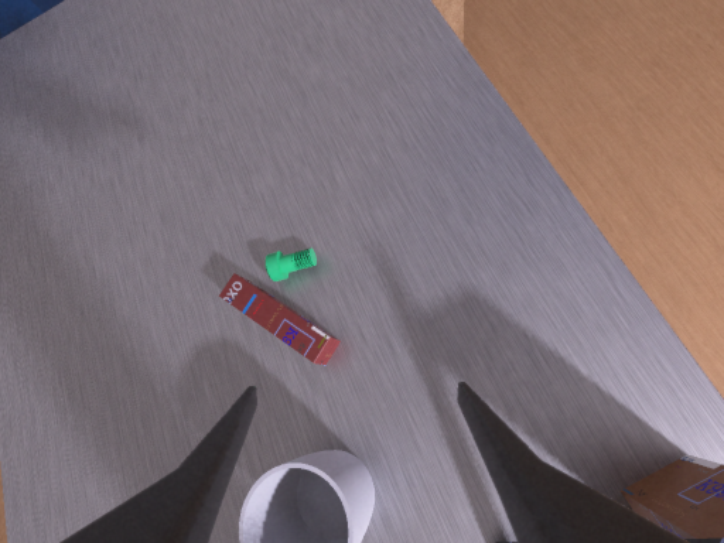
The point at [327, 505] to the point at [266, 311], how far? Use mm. 186 millimeters
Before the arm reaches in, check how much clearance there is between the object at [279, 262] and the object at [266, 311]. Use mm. 15 millimeters
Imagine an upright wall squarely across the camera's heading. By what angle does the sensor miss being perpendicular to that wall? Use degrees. 21°
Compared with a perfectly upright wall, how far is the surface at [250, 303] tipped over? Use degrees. 90°
